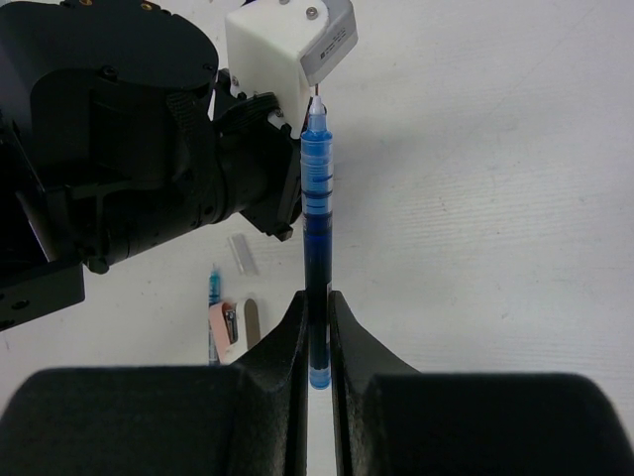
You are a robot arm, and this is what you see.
[request] Is it the case that the spot at pixel (134,274) lies farther from the camera than the blue pen seen at (317,198)?
[reply] Yes
[request] Let me check the distance from the spot at pixel (58,429) to the blue pen seen at (317,198). Round it.
[reply] 9cm
[request] Quick one: depth of the spot at pixel (35,147)? Round it.
[reply] 13cm
[request] what is distance between the spot at pixel (512,317) and the spot at pixel (134,274)
Round it.
[reply] 38cm
[request] Which sits closer to the camera, the spot at pixel (132,301) or the spot at pixel (58,429), in this frame?
[reply] The spot at pixel (58,429)
